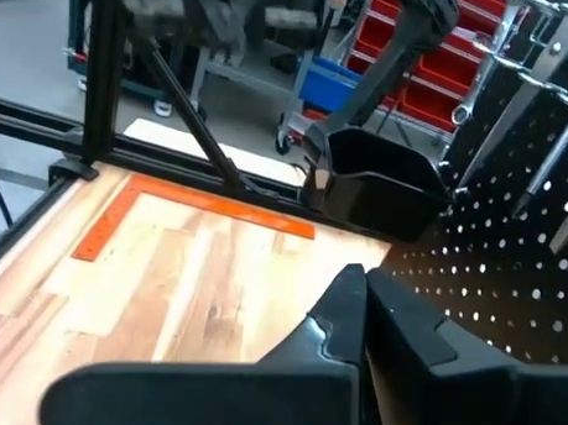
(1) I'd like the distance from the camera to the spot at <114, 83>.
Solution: 59.6 centimetres
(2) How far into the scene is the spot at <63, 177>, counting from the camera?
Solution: 60.4 centimetres
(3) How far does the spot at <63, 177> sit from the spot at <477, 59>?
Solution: 335.5 centimetres
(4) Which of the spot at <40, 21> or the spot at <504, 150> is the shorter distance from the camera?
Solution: the spot at <504, 150>
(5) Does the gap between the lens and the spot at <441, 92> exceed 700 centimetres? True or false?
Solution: false
